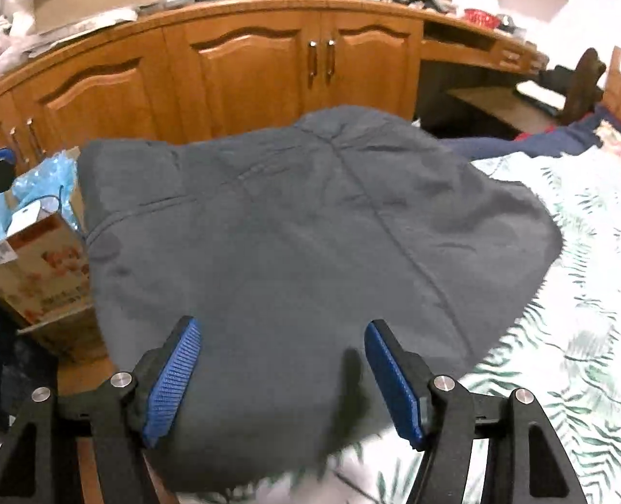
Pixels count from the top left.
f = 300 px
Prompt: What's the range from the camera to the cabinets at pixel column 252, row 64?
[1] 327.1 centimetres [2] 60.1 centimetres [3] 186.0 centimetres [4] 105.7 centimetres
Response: [2]

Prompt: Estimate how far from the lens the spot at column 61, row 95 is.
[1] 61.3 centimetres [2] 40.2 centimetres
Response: [2]

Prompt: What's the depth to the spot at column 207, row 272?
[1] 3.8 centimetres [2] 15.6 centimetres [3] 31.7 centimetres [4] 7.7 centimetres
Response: [2]

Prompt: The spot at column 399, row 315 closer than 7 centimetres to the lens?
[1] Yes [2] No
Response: [2]

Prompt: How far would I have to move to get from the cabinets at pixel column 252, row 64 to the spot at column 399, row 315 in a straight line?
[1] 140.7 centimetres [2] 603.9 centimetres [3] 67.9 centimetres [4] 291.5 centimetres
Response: [3]

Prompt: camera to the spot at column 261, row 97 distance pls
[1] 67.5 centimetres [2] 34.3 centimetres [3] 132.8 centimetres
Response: [1]

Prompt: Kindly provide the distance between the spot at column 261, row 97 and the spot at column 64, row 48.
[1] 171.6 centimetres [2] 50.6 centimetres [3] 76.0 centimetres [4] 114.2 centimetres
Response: [2]

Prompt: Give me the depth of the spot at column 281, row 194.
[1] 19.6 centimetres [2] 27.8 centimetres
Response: [1]

